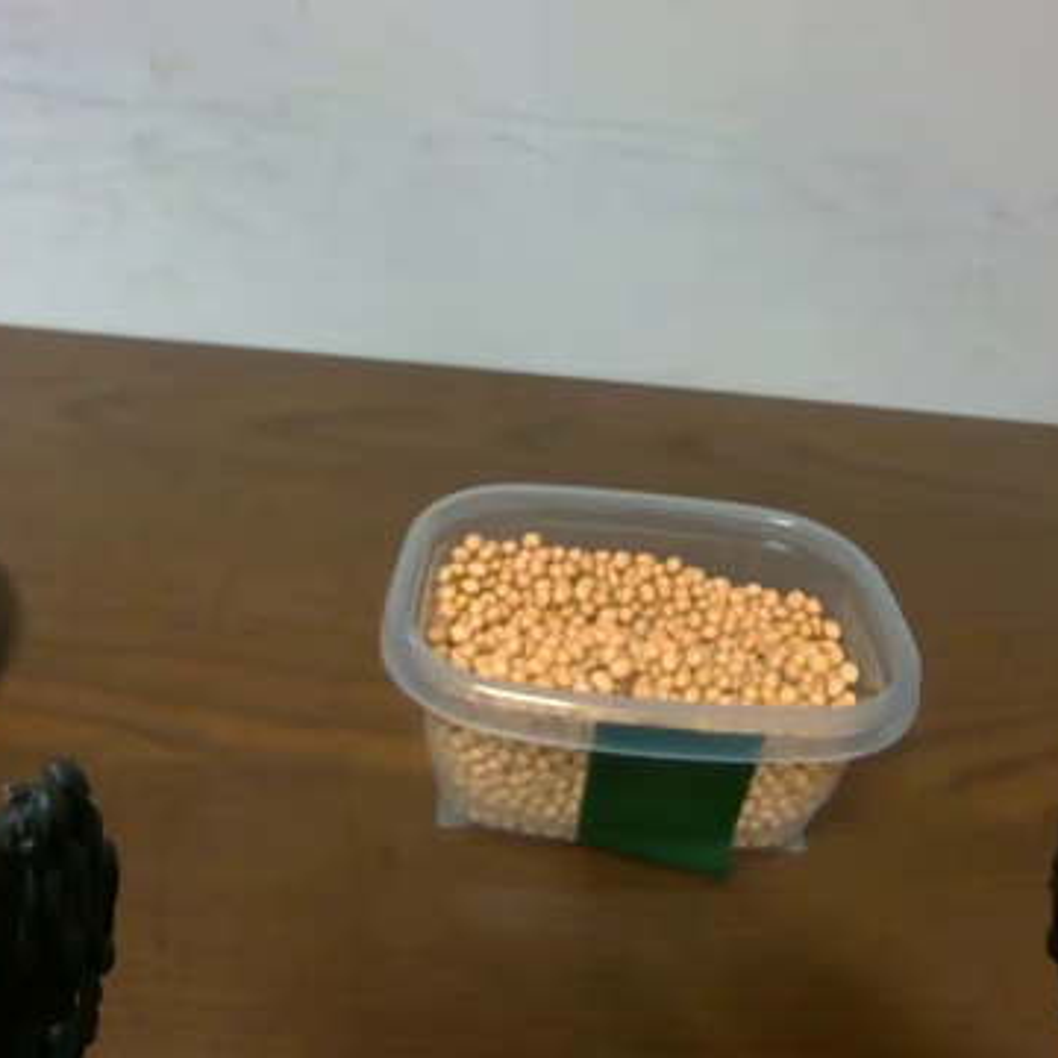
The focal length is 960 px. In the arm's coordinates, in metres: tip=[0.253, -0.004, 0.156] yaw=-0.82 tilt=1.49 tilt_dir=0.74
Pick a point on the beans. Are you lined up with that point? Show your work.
Beans: at (642, 624)
Going straight down, the gripper lands: below the image
Offset right in the image ≈ 0.033 m
Offset up in the image ≈ 0.187 m
Image right, in the arm's axes = (cos(yaw), sin(yaw)) = (cos(-0.82), sin(-0.82)) = (0.682, -0.731)
Image up, in the arm's axes = (-sin(yaw), cos(yaw)) = (0.731, 0.682)
Move = offset right * image right + offset up * image up = 0.033 * (0.682, -0.731) + 0.187 * (0.731, 0.682) = (0.159, 0.103) m
Goal = tip + move = (0.253, -0.004) + (0.159, 0.103) = (0.412, 0.099) m
Length of the move = sqrt(0.159^2 + 0.103^2) = 0.189 m
Lined up (within 0.02 m)? 0.189 >= 0.02, so no
